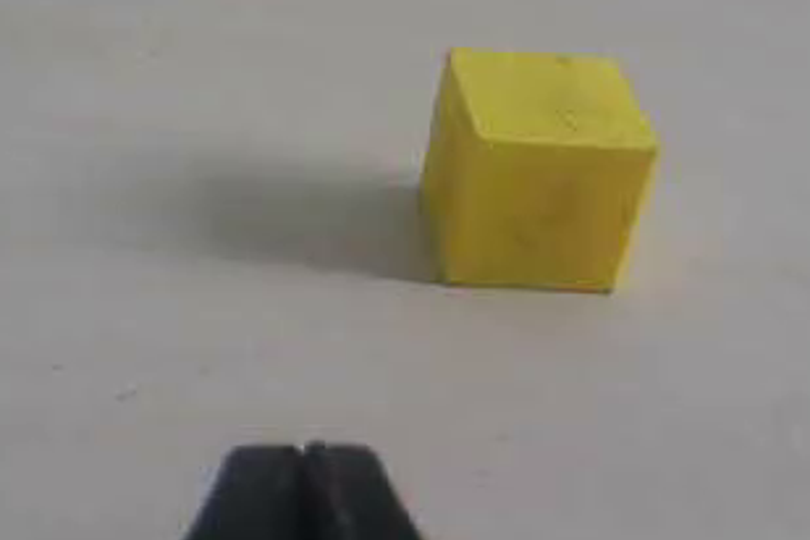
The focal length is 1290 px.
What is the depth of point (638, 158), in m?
0.398
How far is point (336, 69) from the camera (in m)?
0.543
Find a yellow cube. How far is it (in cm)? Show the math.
Location: (538, 171)
Endpoints: (533, 290), (546, 54)
Size in the image = √((546 - 533)² + (290 - 54)²) = 236 px
Actual size ≈ 7.9 cm
Depth = focal length × actual size / size in the image = 1290 × 7.9 / 236 = 43.2 cm
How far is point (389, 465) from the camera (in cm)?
35.9
